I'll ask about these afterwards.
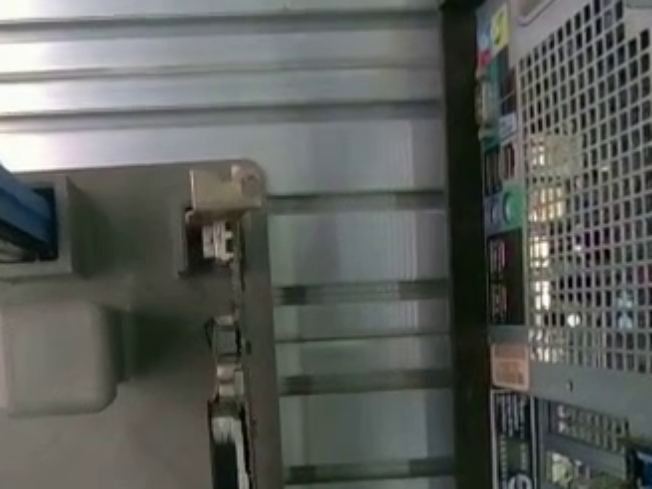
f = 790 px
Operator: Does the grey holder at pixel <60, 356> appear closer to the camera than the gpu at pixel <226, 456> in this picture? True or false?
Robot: True
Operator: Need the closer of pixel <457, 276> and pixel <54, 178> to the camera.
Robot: Closer: pixel <54, 178>
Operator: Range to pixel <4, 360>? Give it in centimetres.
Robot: 18.8 cm, roughly.
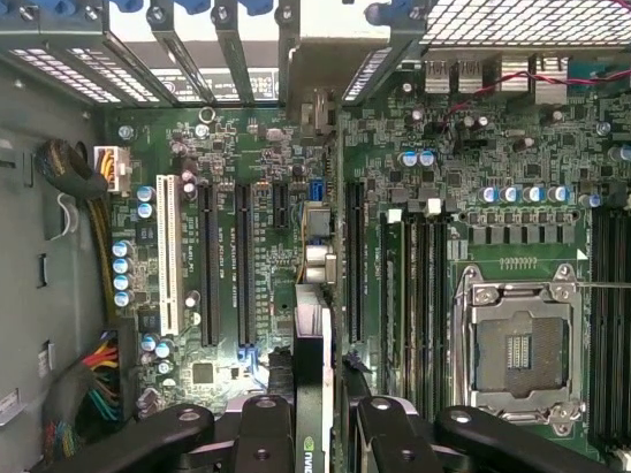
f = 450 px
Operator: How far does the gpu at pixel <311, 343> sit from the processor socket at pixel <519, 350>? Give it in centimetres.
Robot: Best guess: 18.4 cm.
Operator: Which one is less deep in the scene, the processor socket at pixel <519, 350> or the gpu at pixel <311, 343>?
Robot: The gpu is nearer the lens.
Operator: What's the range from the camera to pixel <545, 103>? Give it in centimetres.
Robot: 23.2 cm from the camera.
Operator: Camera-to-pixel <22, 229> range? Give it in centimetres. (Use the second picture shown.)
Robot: That's 17.5 cm.
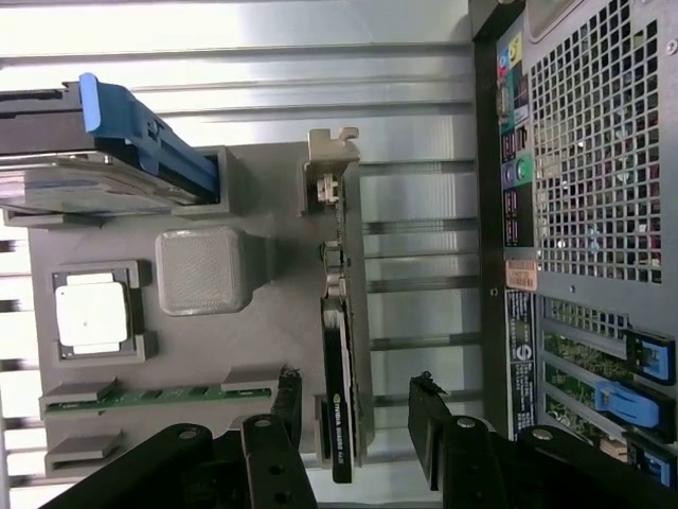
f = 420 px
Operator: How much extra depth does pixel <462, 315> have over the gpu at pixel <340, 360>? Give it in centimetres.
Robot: Around 8.5 cm deeper.
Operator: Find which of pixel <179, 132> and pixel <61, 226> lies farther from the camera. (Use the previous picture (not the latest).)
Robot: Pixel <179, 132>, by depth.
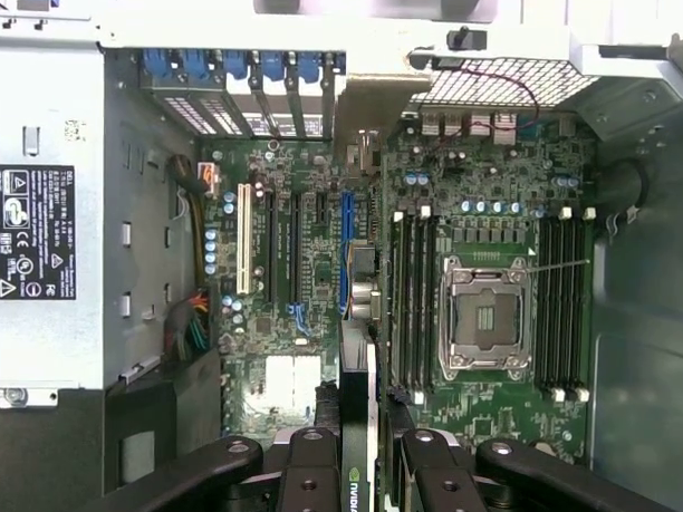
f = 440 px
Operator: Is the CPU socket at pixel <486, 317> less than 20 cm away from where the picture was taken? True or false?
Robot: False
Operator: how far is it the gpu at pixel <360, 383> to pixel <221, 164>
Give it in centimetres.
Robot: Somewhere around 27.0 cm.
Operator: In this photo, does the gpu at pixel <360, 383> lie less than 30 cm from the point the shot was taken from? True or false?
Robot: True
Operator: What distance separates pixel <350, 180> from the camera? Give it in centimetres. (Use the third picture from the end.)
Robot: Looks like 25.6 cm.
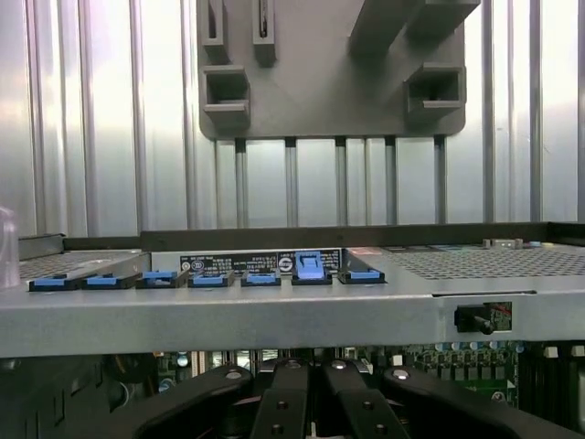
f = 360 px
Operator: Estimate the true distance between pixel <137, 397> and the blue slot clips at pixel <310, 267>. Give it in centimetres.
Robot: Around 18.2 cm, point to point.
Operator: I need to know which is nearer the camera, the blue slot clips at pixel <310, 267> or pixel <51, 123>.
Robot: The nearer one is the blue slot clips at pixel <310, 267>.
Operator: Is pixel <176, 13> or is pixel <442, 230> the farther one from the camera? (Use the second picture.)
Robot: Pixel <442, 230> is more distant.
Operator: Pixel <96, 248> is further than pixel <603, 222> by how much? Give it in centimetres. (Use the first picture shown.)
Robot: Pixel <96, 248> sits 8.5 cm further back.
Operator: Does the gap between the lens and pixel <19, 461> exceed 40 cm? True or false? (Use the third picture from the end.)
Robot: False
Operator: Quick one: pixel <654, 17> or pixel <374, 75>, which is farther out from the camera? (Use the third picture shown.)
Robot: Pixel <374, 75> is the farther one.
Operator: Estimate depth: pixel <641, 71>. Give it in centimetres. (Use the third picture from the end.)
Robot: Maybe 14.9 cm.
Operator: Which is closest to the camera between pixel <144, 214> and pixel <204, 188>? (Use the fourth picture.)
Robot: I'd say pixel <144, 214>.
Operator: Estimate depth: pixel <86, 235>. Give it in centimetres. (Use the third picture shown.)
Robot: 26.8 cm.
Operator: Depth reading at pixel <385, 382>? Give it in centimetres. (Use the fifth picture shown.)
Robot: The depth is 9.7 cm.
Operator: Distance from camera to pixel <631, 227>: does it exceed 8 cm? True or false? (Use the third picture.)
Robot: True
